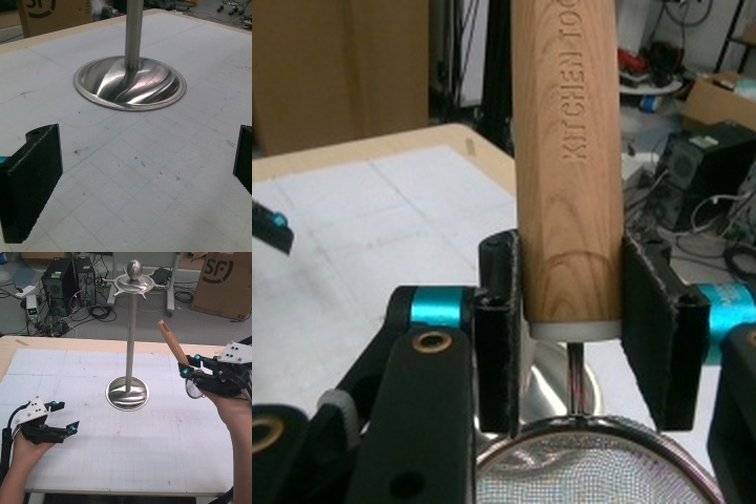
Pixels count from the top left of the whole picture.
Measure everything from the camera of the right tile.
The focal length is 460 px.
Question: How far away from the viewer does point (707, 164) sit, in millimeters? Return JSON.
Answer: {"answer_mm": 1563}

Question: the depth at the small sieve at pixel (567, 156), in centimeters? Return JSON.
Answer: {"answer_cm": 9.8}

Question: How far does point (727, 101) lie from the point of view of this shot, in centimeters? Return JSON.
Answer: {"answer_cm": 233.0}

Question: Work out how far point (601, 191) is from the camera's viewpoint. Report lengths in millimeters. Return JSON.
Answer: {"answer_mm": 99}

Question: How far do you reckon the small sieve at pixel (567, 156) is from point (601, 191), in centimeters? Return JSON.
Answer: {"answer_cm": 1.1}

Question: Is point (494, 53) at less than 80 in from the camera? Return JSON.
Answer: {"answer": true}

